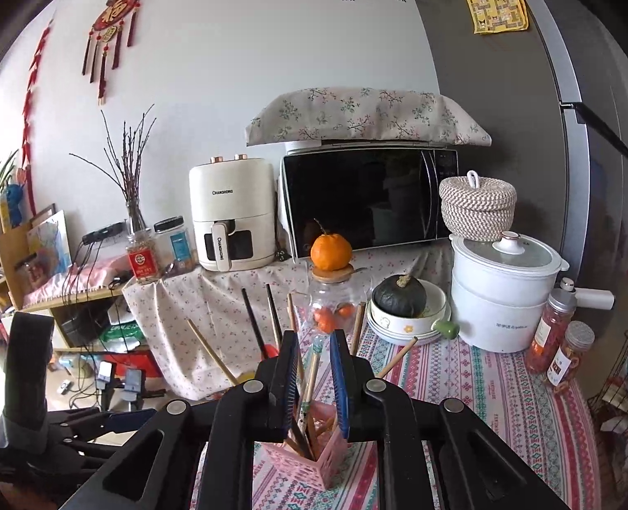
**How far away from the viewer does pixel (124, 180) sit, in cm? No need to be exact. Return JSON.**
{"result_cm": 69}

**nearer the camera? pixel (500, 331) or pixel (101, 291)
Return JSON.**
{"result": "pixel (500, 331)"}

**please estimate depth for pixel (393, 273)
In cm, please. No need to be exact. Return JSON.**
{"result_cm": 68}

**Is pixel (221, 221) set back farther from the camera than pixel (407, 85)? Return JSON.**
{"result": false}

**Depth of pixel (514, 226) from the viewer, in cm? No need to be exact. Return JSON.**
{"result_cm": 56}

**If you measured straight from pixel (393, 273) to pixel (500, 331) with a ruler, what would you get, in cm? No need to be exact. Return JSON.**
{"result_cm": 37}

